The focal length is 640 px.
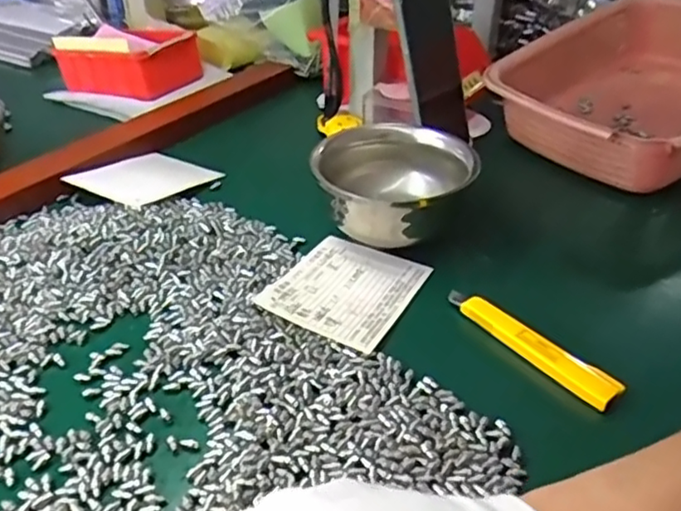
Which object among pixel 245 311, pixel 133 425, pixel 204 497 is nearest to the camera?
pixel 204 497

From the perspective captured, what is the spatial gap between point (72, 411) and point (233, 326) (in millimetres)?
104

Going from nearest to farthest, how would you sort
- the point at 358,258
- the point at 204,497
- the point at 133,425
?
1. the point at 204,497
2. the point at 133,425
3. the point at 358,258

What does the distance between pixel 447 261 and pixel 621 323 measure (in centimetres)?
12.9

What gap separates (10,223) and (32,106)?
0.369 metres

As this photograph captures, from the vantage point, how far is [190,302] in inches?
17.45

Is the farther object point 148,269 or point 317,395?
point 148,269

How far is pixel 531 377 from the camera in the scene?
394 millimetres

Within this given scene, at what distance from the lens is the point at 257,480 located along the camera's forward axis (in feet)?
1.062

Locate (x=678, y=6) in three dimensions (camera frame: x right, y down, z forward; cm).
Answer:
(37.1, -27.3, 68.4)

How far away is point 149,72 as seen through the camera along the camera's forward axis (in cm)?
67.7

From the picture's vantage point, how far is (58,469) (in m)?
0.337

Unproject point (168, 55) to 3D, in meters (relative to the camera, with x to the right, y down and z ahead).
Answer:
(-0.186, -0.217, 0.699)

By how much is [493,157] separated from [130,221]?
34.5cm

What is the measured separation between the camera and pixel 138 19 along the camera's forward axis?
2.553 ft

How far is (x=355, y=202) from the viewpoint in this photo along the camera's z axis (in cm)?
44.8

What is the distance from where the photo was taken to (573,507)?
8.13 inches

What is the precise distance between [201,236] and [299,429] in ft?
0.646

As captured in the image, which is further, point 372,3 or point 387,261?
point 372,3

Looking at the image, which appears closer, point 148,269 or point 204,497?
point 204,497

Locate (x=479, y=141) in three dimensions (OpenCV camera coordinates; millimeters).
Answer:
(143, -117, 650)

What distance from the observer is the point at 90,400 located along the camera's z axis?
0.376 m

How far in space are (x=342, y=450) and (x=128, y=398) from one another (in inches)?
5.15
